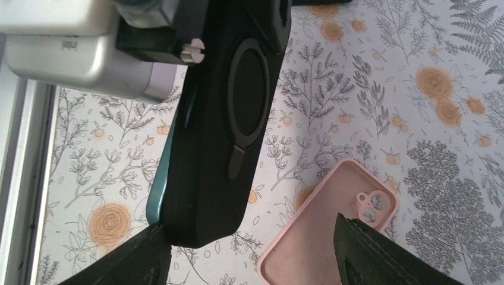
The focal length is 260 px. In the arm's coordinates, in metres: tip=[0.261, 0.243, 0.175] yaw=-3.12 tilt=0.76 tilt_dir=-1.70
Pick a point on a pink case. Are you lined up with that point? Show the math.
Pink case: pixel (298, 258)
Where the gripper would land if lowered straight down: (237, 228)
Gap right in the image: about 0.059 m
Gap up in the image: about -0.027 m
Image right, in the arm's axes = (cos(yaw), sin(yaw)) = (cos(-3.12), sin(-3.12)) = (-1.000, -0.022)
Image up, in the arm's axes = (-sin(yaw), cos(yaw)) = (0.022, -1.000)
Move = gap right * image right + gap up * image up = 0.059 * (-1.000, -0.022) + (-0.027) * (0.022, -1.000) = (-0.060, 0.026) m
Target = tip + move = (0.261, 0.243) + (-0.060, 0.026) = (0.201, 0.269) m
Length of the move = sqrt((-0.060)^2 + 0.026^2) = 0.065 m
Lined up (within 0.02 m)? 0.065 >= 0.02, so no
